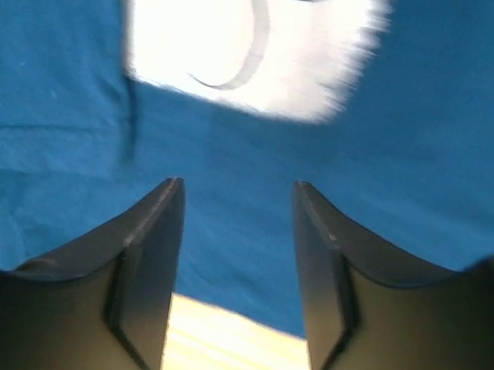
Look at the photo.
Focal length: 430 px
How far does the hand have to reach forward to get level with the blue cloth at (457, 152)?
22 mm.

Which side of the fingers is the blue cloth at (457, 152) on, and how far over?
Right 87 mm.

